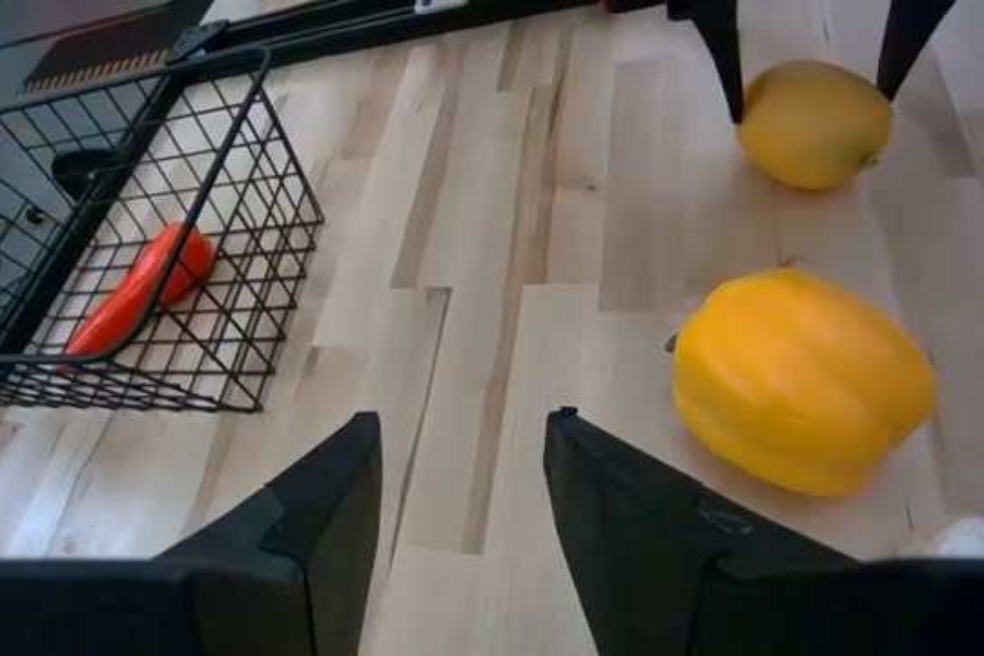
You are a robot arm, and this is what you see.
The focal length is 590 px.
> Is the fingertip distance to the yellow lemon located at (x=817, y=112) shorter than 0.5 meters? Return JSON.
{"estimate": true}
